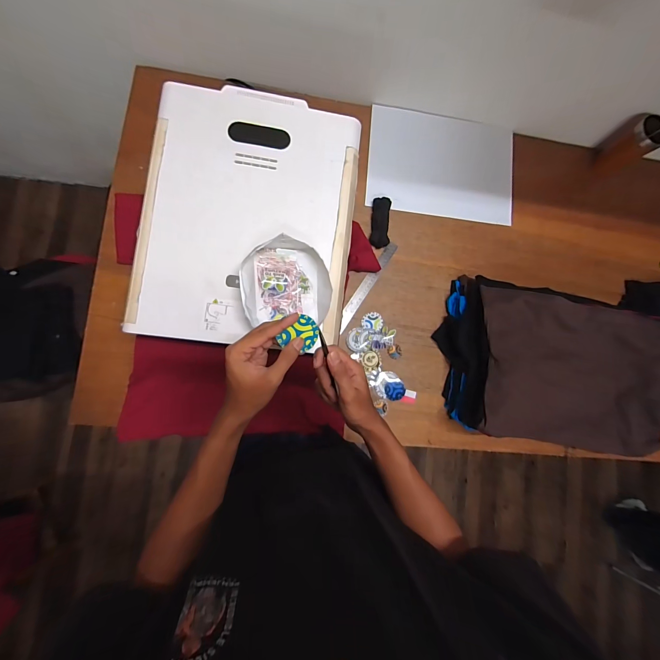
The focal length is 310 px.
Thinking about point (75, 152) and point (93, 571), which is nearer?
point (93, 571)

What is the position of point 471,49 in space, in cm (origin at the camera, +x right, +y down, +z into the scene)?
(38.0, -75.4, 82.4)

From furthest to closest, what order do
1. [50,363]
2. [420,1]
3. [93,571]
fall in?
1. [93,571]
2. [50,363]
3. [420,1]

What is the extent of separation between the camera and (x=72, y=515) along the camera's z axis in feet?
4.40

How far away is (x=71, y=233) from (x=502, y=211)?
6.279ft

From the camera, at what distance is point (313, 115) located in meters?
0.63

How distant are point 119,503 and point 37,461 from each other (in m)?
0.38

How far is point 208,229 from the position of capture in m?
0.60

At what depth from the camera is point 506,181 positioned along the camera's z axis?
87.3 centimetres

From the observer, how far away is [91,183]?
1.55m

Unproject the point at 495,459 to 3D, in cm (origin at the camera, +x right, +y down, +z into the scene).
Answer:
(87.1, 68.5, 161.9)

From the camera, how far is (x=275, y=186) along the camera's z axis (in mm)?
617

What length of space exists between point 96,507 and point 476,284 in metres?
1.78

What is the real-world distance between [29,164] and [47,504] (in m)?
1.55

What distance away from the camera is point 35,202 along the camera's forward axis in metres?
1.50

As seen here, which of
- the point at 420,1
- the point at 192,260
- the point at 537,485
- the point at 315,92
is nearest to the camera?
the point at 192,260

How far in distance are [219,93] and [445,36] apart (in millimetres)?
649

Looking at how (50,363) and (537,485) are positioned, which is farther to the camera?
(537,485)

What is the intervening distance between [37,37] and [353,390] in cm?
195.7

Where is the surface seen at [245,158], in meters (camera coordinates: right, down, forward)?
(-0.170, -0.345, 0.615)

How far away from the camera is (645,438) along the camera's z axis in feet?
2.42

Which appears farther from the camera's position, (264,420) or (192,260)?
(264,420)

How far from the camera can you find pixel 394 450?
0.44m
